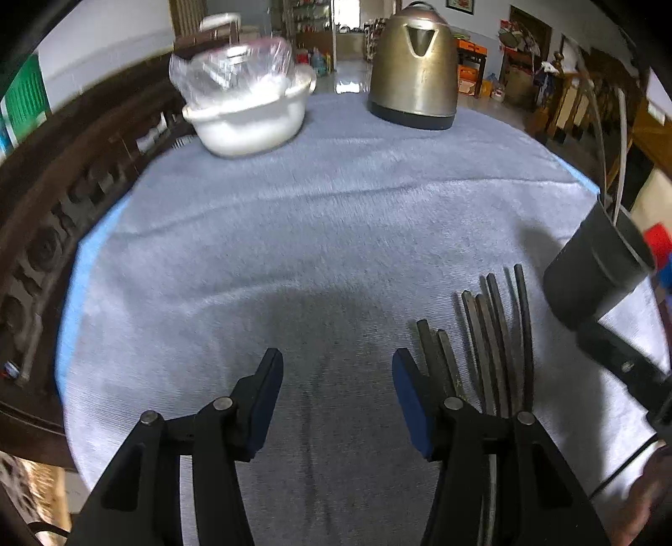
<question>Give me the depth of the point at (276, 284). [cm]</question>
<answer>18.6 centimetres</answer>
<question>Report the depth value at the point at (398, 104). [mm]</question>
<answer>315 millimetres</answer>
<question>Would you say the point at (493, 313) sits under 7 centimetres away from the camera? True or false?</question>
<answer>false</answer>
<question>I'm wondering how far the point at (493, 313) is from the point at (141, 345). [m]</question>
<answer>0.274 metres</answer>
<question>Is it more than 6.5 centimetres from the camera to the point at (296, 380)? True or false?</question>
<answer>true</answer>
